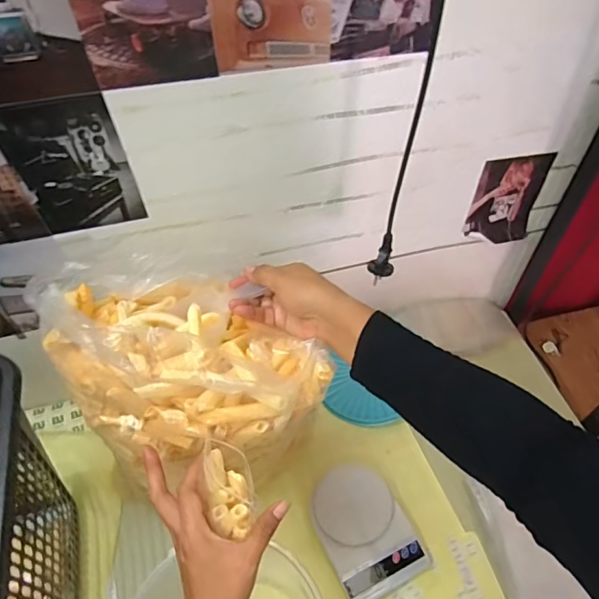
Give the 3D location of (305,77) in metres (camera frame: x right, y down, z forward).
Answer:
(0.009, -0.240, 0.527)

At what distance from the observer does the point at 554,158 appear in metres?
0.70

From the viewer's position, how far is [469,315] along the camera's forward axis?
87.2 cm

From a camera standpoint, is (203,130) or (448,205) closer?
(203,130)

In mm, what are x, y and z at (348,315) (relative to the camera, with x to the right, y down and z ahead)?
(48, 16, 440)

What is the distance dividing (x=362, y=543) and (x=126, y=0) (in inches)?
27.21

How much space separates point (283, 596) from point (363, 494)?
7.04 inches

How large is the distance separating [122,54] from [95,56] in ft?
0.08

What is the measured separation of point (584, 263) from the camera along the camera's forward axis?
0.99 meters

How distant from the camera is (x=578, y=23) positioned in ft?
1.77

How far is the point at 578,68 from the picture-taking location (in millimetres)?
594

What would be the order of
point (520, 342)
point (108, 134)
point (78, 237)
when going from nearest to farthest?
point (108, 134) < point (78, 237) < point (520, 342)

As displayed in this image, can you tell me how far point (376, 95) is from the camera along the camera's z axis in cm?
55.4

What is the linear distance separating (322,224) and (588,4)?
1.300ft

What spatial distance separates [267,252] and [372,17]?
0.32 m

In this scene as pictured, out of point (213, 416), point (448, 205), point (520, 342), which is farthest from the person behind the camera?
point (520, 342)

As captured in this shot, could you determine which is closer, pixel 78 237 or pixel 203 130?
pixel 203 130

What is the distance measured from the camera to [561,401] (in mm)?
796

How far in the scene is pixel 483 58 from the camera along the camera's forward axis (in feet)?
1.81

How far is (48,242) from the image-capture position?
0.60m

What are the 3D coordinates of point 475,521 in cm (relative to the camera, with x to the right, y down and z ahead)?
(26.5, 33.4, 65.7)

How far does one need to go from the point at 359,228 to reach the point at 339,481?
38.9cm
